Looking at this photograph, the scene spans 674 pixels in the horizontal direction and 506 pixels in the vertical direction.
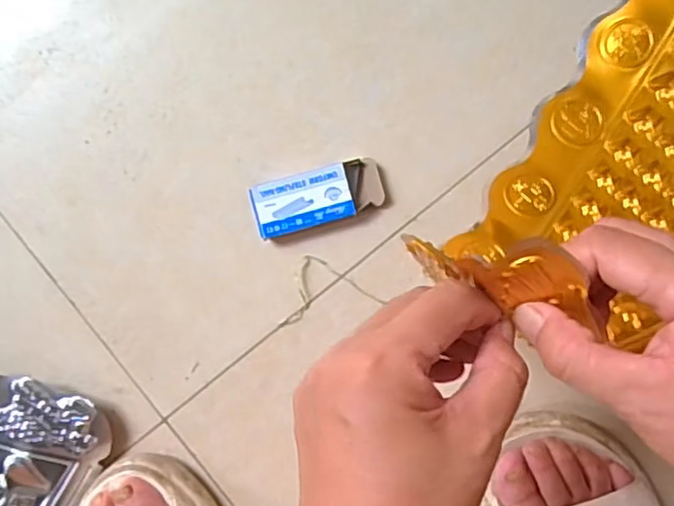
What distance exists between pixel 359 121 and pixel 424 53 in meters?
0.07

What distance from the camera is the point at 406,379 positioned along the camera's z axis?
22.8 centimetres

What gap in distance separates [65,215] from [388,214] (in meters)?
0.24

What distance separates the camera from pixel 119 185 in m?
0.47

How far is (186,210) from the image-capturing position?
472 mm

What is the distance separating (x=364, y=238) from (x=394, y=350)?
23.8 centimetres

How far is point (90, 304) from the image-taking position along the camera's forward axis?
47.2 cm

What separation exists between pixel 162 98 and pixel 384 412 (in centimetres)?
33.5

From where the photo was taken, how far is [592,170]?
42.1 cm

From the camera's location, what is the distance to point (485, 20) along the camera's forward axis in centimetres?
46.5

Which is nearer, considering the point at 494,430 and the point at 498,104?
the point at 494,430

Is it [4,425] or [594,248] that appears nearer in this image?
[594,248]

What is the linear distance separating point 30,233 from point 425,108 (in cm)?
31.0

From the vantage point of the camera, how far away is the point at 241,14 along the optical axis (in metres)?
0.47

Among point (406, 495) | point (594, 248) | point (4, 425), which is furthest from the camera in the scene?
point (4, 425)

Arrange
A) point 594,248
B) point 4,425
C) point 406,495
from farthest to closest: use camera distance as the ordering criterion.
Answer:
point 4,425
point 594,248
point 406,495

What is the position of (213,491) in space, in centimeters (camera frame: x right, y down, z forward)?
(-9.0, 17.5, 46.5)

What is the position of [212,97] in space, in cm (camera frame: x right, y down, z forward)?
(-9.3, -11.6, 47.3)

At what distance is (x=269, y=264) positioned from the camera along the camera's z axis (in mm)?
468

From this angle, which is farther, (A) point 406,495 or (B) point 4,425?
(B) point 4,425

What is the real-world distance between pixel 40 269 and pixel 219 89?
0.624 feet

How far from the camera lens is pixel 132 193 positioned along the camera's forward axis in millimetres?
472

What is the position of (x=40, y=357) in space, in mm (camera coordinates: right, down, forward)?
(-221, 78, 473)
